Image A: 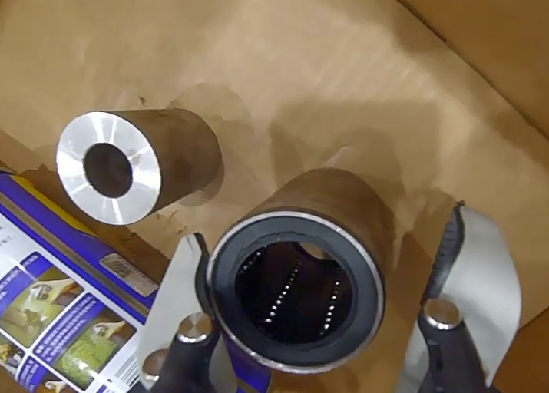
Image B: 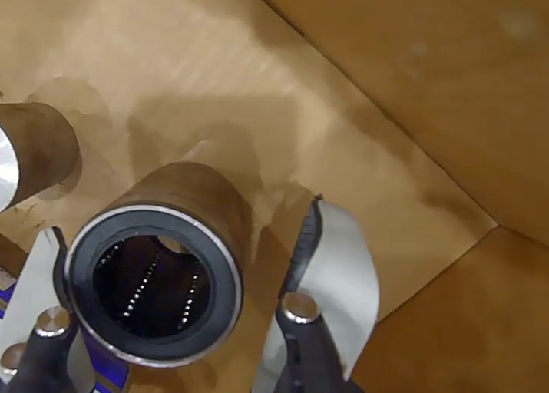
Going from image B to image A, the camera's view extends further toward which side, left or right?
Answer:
Left
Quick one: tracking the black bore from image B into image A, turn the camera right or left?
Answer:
Right
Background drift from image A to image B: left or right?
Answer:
Left
